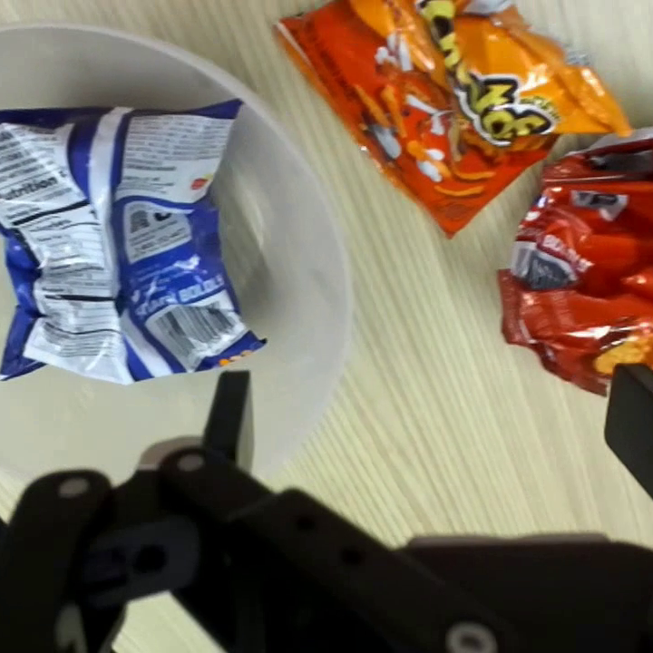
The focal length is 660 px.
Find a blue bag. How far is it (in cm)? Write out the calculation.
Position in the image: (109, 246)
Endpoints: (94, 108), (120, 383)
Size in pixels = √((120 - 94)² + (383 - 108)²) = 276 px
Actual size ≈ 11.9 cm
Distance = focal length · actual size / size in pixels = 660 · 11.9 / 276 = 28.5 cm
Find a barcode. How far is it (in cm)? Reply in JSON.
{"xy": [193, 327], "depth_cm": 30.8}
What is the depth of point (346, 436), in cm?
37.7
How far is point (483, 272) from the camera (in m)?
0.323
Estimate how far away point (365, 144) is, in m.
0.289
